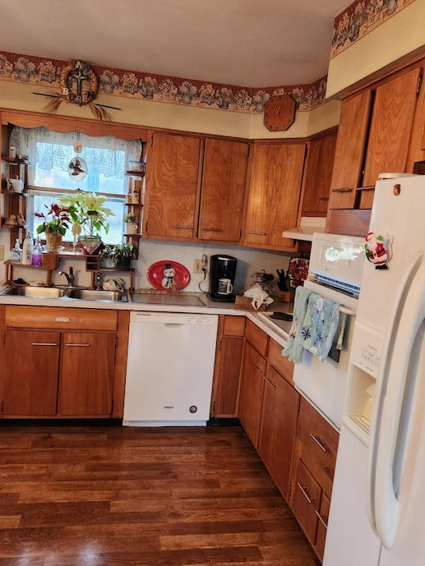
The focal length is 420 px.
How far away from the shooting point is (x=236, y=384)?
3107 mm

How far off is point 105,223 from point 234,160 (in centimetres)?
109

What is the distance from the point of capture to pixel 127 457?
8.59ft

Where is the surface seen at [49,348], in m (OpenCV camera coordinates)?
(-1.08, 0.44, 2.77)

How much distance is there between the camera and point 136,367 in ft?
9.53

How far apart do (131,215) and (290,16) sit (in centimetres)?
171

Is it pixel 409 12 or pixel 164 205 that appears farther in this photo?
pixel 164 205

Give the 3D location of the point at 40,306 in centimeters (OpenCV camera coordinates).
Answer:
(-113, 16, 274)

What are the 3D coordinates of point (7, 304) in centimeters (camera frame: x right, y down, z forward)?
(-132, 14, 269)

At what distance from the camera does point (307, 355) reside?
2019 millimetres

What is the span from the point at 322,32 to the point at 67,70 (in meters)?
1.68

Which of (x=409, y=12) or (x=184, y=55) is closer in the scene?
(x=409, y=12)

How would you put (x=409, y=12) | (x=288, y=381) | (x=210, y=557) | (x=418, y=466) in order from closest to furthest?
(x=418, y=466)
(x=409, y=12)
(x=210, y=557)
(x=288, y=381)

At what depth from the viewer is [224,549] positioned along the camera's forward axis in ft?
6.43

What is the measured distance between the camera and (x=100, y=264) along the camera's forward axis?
3270mm

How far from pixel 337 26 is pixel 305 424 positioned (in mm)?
1902

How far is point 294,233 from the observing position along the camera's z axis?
8.73 ft

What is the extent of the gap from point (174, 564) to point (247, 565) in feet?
1.07

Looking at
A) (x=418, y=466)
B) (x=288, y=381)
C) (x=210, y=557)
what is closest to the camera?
(x=418, y=466)

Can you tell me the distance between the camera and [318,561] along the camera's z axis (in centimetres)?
194

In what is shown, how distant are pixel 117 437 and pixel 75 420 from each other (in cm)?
37

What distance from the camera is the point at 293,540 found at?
2.06m

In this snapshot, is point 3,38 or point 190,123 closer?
point 3,38
